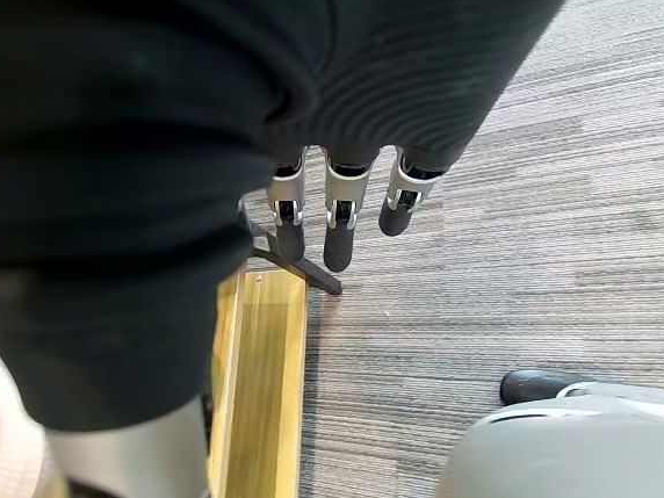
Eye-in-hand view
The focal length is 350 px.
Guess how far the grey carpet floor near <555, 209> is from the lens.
55.2 centimetres.
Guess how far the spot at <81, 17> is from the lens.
3.4 centimetres.
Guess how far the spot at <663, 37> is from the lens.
56.7 centimetres.
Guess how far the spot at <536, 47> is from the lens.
64.3 centimetres.
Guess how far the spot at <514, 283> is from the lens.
54.1 centimetres.
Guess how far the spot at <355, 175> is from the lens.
12.3 centimetres.
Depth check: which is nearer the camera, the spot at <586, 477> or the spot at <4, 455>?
The spot at <586, 477>.
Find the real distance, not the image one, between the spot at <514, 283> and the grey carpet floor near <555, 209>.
12.7 centimetres.
